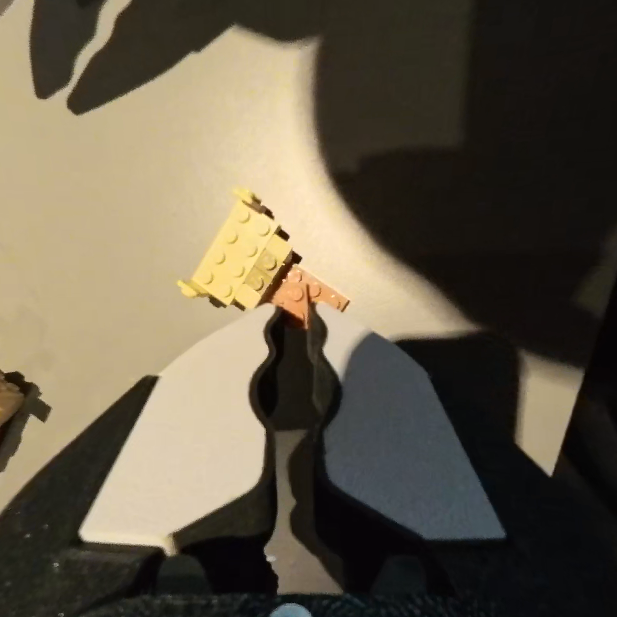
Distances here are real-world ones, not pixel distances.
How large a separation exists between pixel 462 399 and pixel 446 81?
0.107 meters

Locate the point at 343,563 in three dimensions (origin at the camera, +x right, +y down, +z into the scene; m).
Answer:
(0.013, 0.097, 0.152)

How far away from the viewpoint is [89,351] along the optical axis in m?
0.169

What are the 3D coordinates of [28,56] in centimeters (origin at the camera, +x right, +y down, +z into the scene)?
(-10.7, -9.5, 16.8)

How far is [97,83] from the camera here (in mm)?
163

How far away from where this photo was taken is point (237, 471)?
7.0cm

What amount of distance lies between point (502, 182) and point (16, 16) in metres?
0.188

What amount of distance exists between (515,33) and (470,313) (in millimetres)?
86

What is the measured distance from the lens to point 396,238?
14.7 centimetres

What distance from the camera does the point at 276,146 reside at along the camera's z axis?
0.502ft

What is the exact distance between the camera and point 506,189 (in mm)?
141

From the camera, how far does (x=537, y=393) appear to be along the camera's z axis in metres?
0.141

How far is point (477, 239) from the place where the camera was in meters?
0.143

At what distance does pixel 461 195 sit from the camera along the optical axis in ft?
0.470

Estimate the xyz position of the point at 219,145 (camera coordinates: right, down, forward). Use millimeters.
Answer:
(-32, -57, 156)
